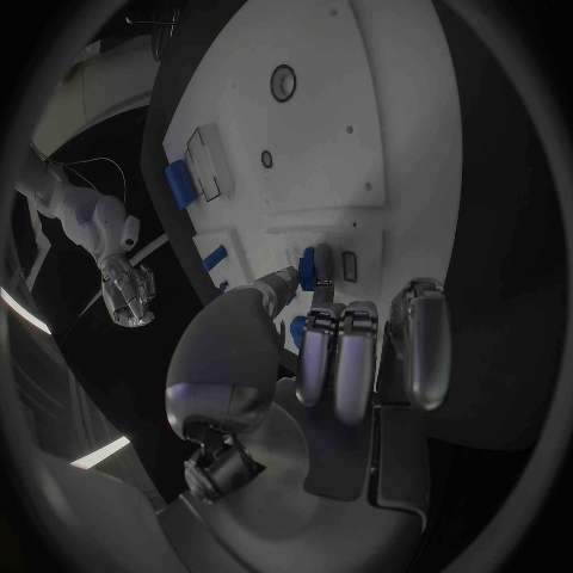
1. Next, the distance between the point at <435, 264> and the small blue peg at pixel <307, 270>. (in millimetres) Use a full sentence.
Between the point at <435, 264> and the small blue peg at pixel <307, 270>, the distance is 101 mm.
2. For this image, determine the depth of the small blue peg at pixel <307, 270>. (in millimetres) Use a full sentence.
From the viewpoint of this photo, the small blue peg at pixel <307, 270> is 133 mm away.
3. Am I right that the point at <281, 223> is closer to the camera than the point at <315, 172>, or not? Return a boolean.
False
